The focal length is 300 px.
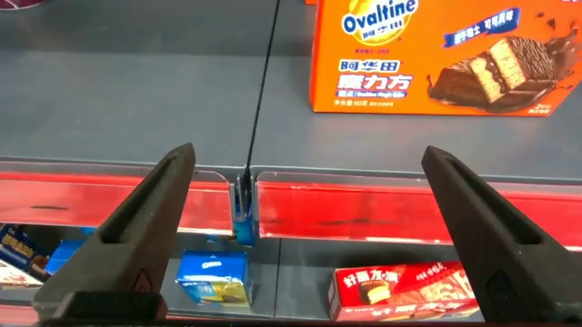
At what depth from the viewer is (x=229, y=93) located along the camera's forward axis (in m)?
0.251

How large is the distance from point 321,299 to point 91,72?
19.39 inches

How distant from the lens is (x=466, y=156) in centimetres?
20.7

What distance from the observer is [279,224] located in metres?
0.209

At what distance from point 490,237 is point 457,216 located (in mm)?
17

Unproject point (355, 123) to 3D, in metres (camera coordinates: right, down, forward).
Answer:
(0.050, -0.031, 0.227)

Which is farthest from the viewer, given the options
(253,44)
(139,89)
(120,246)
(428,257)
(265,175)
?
(428,257)

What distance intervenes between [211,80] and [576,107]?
1.002 ft

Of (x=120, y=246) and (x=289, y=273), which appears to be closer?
(x=120, y=246)

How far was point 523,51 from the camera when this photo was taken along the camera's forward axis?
0.191 metres

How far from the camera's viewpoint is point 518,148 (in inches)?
8.36

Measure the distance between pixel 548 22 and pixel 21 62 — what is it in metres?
0.424

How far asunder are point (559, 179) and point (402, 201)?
106 millimetres

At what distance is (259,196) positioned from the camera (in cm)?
19.7

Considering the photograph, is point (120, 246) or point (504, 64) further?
point (504, 64)

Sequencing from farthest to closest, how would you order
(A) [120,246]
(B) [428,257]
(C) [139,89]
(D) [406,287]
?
(B) [428,257], (D) [406,287], (C) [139,89], (A) [120,246]

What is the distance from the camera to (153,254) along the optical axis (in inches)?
3.27

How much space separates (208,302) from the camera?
52.2 centimetres

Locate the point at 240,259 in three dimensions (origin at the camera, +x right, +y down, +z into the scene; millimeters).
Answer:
(-77, 152, 468)

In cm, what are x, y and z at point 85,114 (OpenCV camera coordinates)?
(-16.3, -3.9, 23.4)

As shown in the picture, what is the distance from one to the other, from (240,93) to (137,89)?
89 millimetres

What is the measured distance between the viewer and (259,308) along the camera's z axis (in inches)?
21.04

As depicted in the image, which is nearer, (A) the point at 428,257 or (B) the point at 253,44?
(B) the point at 253,44
